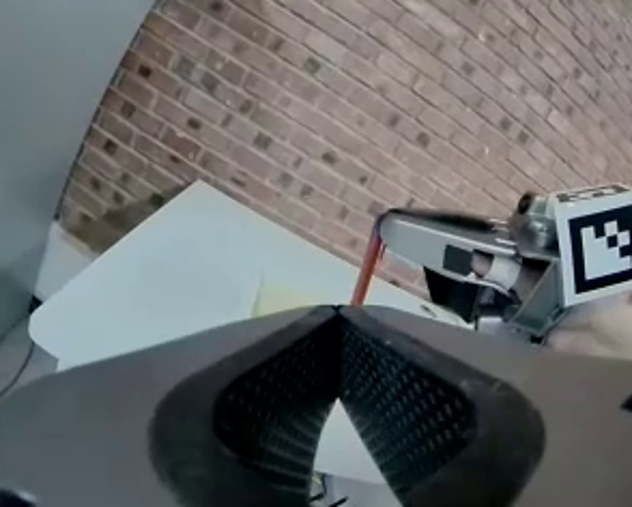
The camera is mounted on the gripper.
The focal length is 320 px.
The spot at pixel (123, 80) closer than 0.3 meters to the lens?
No.
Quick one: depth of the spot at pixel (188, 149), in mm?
~785 millimeters.
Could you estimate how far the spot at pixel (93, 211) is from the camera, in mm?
~853 millimeters.
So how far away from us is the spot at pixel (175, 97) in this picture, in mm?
~724 millimeters.
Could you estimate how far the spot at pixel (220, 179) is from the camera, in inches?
~32.5 inches.
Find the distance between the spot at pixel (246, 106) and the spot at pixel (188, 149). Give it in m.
~0.191 meters.
